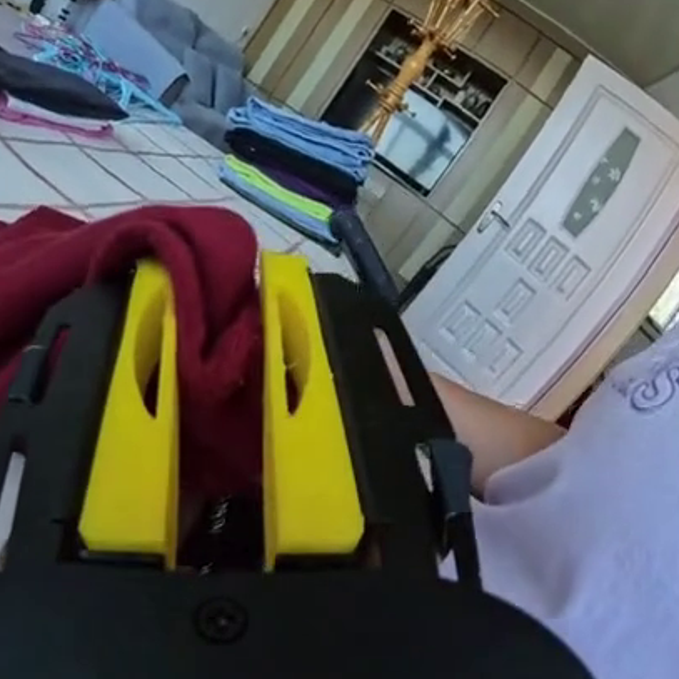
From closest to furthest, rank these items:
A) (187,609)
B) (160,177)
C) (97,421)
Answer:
(187,609), (97,421), (160,177)

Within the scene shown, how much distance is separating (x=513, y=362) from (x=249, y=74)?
3765 mm

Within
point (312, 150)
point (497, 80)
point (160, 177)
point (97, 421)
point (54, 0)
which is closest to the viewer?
point (97, 421)

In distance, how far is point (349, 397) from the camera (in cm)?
8.9

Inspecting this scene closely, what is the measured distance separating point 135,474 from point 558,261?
2992 millimetres

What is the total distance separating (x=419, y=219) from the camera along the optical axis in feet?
14.736

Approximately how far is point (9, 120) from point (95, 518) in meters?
0.841

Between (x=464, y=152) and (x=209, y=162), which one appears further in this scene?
(x=464, y=152)

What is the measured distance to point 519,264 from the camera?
277.3cm

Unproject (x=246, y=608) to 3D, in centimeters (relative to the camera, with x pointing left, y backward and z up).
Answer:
(0.9, -5.3, -3.4)

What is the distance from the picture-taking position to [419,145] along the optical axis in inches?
171.59

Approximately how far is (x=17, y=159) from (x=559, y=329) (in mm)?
2889

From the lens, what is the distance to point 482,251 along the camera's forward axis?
2.818 meters

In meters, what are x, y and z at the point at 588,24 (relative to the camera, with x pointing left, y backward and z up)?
(-2.426, -3.378, 2.571)

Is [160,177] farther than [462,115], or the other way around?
[462,115]

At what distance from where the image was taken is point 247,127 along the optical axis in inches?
45.42

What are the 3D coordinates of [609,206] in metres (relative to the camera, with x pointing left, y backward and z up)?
(-1.638, -2.544, 0.694)

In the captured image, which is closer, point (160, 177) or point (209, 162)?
point (160, 177)

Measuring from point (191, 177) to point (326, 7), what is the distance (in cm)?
409.0

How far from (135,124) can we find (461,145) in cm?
381.6

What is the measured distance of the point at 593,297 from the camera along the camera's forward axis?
2.676m

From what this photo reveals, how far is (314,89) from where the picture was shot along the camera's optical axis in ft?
14.012

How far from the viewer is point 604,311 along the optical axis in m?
2.668
